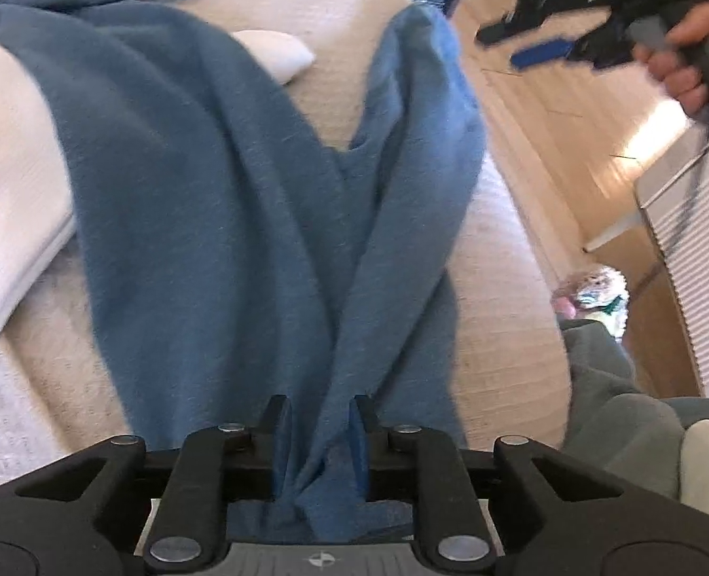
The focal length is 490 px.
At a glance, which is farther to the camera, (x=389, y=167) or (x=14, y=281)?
(x=389, y=167)

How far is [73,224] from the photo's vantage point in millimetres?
206

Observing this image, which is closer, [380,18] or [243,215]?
[243,215]

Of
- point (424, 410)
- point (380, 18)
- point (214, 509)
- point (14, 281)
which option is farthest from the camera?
point (380, 18)

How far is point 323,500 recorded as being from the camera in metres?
0.199

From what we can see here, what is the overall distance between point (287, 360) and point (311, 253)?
0.180ft

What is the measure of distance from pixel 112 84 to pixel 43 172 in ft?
0.199

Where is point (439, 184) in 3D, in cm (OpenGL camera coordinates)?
(5.0, 6.0, -27.7)

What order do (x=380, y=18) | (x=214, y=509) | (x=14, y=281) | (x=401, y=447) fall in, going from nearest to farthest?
(x=214, y=509), (x=401, y=447), (x=14, y=281), (x=380, y=18)

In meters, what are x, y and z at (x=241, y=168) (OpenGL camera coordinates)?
(-0.058, 0.062, -0.243)

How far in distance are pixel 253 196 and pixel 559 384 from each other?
22.6 centimetres

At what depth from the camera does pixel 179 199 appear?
0.221m

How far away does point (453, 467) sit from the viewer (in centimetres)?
8.6

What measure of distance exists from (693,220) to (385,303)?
0.752m

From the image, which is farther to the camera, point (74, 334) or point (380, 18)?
point (380, 18)

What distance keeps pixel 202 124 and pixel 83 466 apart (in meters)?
0.199

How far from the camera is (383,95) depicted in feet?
0.999

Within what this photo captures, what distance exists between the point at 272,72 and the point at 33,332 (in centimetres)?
20.1

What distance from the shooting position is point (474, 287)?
0.295 meters

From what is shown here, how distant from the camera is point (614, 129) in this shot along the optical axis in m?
1.378

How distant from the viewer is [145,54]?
0.247 metres

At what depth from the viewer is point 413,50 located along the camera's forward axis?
0.340 meters

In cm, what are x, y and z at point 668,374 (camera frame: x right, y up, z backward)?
(70.1, -18.7, -91.3)
